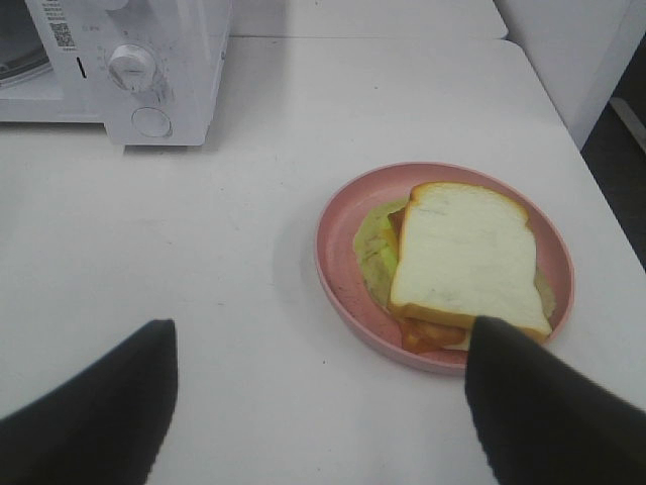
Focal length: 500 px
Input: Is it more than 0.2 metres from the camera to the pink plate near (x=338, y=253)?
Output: yes
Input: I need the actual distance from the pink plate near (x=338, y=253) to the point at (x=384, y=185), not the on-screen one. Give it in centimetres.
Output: Estimated: 8.7 centimetres.
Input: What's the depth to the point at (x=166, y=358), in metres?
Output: Close to 0.110 metres.
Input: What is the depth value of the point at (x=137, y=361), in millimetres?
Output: Looks like 95 millimetres.
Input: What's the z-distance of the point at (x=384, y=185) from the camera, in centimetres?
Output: Around 47.7 centimetres.
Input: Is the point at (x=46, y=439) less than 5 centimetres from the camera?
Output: no
